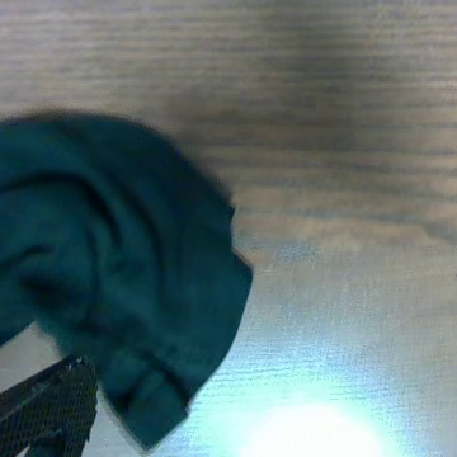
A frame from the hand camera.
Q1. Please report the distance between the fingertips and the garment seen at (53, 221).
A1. 135mm

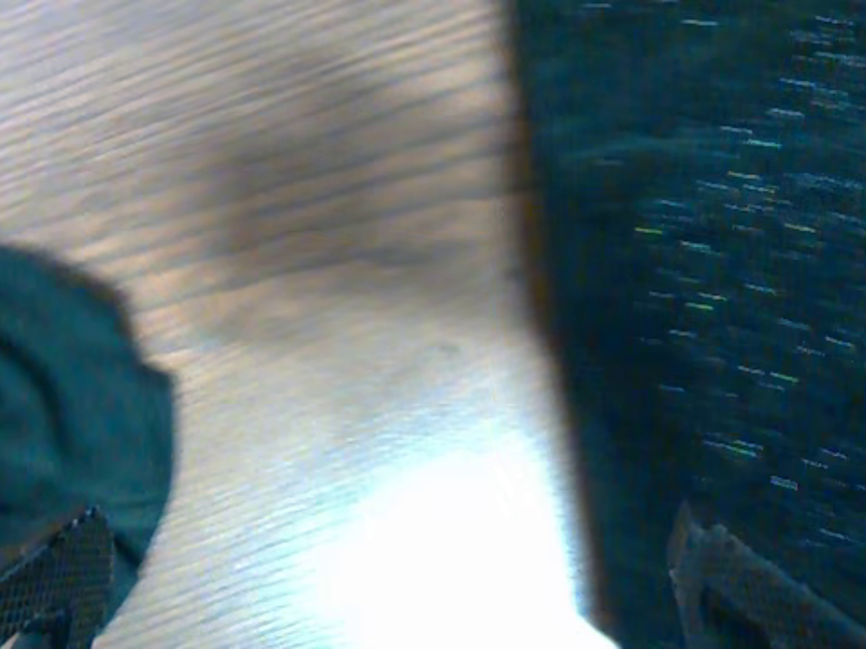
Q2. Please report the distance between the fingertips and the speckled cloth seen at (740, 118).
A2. 233mm

